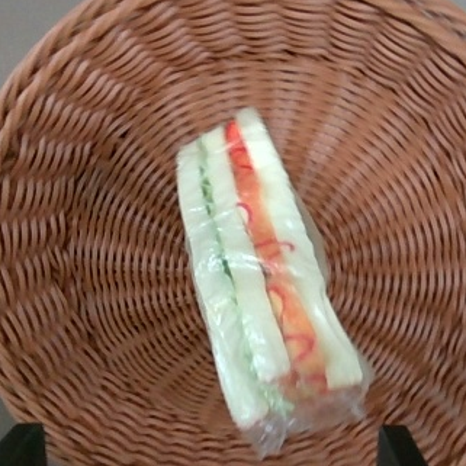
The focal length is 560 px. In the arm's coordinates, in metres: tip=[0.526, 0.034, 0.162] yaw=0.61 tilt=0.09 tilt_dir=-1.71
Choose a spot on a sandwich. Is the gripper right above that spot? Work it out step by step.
Sandwich: at (262, 283)
Where the gripper would land: (230, 374)
Offset right in the picture ≈ 0.010 m
Offset up in the picture ≈ 0.026 m
Picture right, in the arm's axes = (cos(yaw), sin(yaw)) = (cos(0.61), sin(0.61)) = (0.820, 0.573)
Picture up, in the arm's axes = (-sin(yaw), cos(yaw)) = (-0.573, 0.820)
Move = offset right * picture right + offset up * picture up = 0.010 * (0.820, 0.573) + 0.026 * (-0.573, 0.820) = (-0.007, 0.027) m
Target = tip + move = (0.526, 0.034) + (-0.007, 0.027) = (0.519, 0.061) m
Distance to move = sqrt((-0.007)^2 + 0.027^2) = 0.028 m
Lined up (within 0.02 m)? 0.028 >= 0.02, so no
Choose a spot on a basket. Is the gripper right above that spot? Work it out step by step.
Basket: at (443, 187)
Where the gripper would land: (230, 374)
Offset right in the picture ≈ 0.100 m
Offset up in the picture ≈ 0.052 m
Picture right, in the arm's axes = (cos(yaw), sin(yaw)) = (cos(0.61), sin(0.61)) = (0.820, 0.573)
Picture up, in the arm's axes = (-sin(yaw), cos(yaw)) = (-0.573, 0.820)
Move = offset right * picture right + offset up * picture up = 0.100 * (0.820, 0.573) + 0.052 * (-0.573, 0.820) = (0.052, 0.100) m
Target = tip + move = (0.526, 0.034) + (0.052, 0.100) = (0.578, 0.134) m
Distance to move = sqrt(0.052^2 + 0.100^2) = 0.113 m
Lined up (within 0.02 m)? 0.113 >= 0.02, so no
